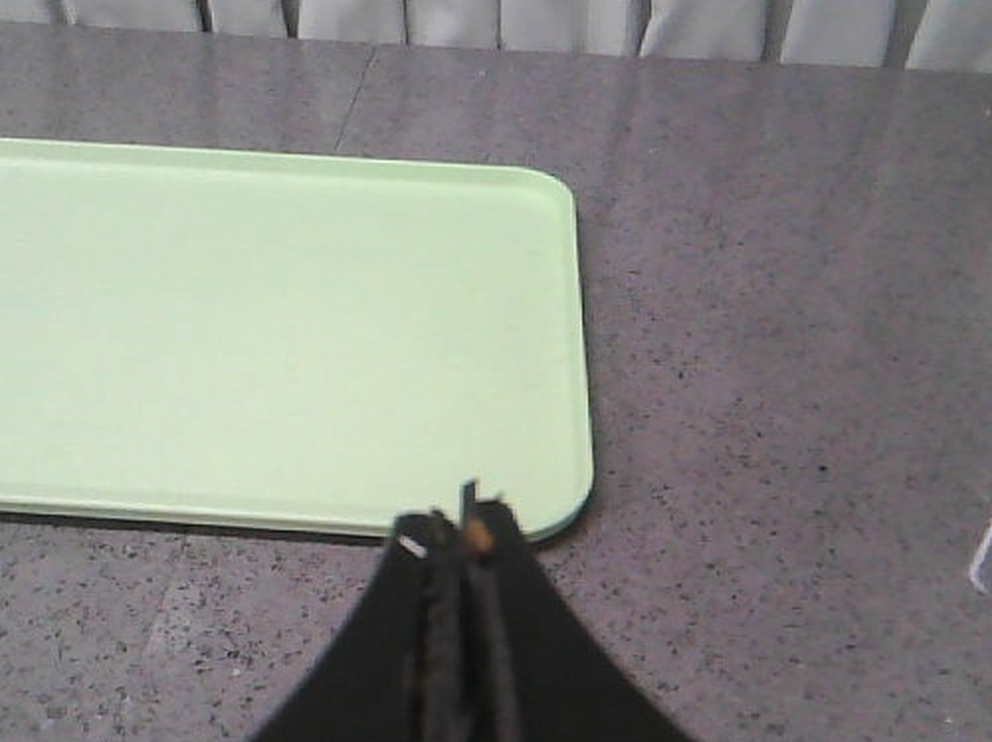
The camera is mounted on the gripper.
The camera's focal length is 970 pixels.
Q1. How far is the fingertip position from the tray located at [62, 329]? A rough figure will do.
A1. ~36 cm

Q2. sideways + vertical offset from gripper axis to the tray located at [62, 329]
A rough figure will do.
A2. 17 cm left and 8 cm down

